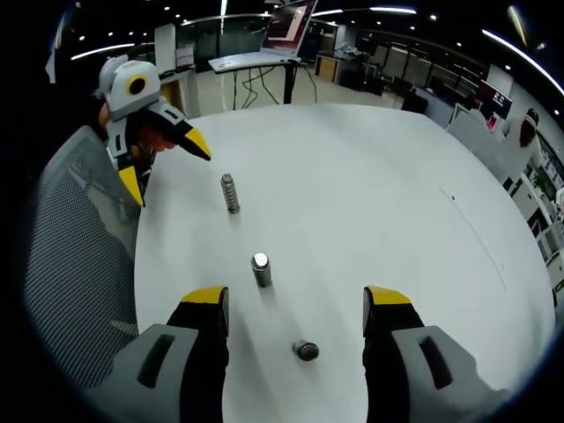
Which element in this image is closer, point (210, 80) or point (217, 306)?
point (217, 306)

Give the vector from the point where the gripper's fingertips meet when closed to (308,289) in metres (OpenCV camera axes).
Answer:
(0.017, 0.022, 0.056)

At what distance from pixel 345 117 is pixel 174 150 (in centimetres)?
46.6

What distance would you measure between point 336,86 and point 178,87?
3.383m

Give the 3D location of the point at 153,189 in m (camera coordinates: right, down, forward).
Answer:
(-0.240, -0.036, 0.268)

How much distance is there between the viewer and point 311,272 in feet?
0.639

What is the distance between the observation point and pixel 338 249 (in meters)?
0.215

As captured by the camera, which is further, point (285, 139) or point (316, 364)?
point (285, 139)

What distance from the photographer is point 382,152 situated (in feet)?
1.240

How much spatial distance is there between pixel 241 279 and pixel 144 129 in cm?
23.3

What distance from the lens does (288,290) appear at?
7.10 inches

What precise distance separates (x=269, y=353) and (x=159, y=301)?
0.134 meters

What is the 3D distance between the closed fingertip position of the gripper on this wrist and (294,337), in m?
0.065

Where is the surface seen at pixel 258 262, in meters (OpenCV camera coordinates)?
(-0.024, 0.041, 0.141)

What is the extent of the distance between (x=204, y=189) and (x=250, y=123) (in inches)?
9.36

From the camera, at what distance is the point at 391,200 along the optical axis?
27.7 centimetres

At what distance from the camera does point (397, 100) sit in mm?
3341

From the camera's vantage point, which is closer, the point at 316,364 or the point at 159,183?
the point at 316,364

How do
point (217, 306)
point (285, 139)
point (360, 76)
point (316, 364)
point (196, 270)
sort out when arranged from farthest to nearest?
point (360, 76), point (285, 139), point (196, 270), point (316, 364), point (217, 306)

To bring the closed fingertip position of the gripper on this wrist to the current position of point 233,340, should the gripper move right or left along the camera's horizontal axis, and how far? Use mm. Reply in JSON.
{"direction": "left", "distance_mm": 57}

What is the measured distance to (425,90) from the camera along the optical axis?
2.634 meters

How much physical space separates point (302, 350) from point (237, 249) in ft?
0.452

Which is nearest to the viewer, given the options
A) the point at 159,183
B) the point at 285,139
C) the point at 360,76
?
the point at 159,183

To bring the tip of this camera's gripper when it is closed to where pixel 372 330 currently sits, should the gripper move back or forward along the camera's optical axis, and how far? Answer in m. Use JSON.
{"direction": "back", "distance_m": 0.055}

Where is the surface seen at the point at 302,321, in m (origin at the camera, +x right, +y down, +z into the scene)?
(0.014, 0.110, 0.159)

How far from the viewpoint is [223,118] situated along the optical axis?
1.462 ft

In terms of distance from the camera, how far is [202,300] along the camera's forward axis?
0.264 feet
